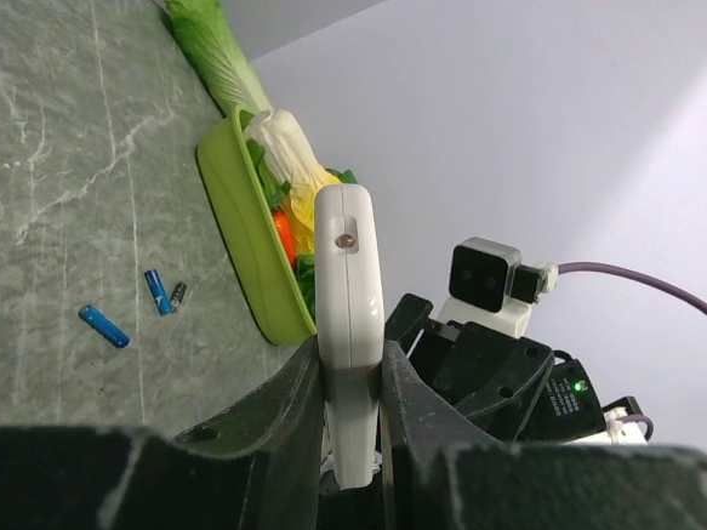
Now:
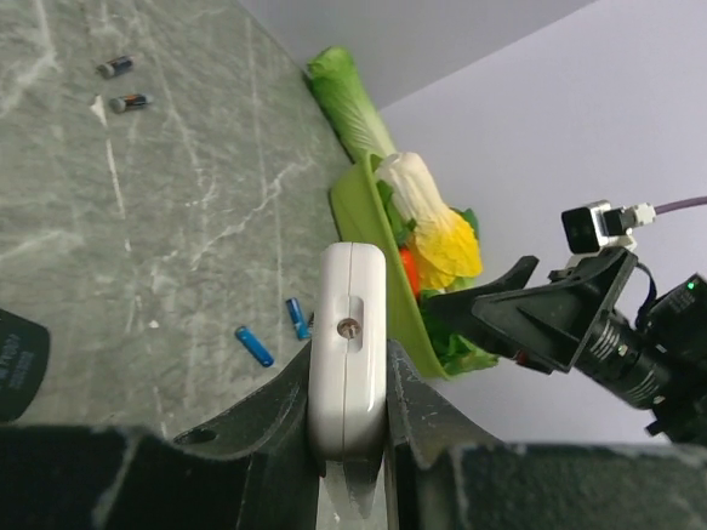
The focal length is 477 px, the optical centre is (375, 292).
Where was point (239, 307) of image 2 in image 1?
[83, 283]
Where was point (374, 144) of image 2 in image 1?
[246, 98]
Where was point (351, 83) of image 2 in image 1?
[217, 27]
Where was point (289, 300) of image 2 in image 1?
[147, 272]
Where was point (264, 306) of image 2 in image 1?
[117, 280]
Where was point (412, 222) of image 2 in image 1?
[287, 185]
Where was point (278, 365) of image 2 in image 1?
[135, 345]
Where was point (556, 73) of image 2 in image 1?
[432, 34]
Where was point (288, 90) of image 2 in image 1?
[141, 30]
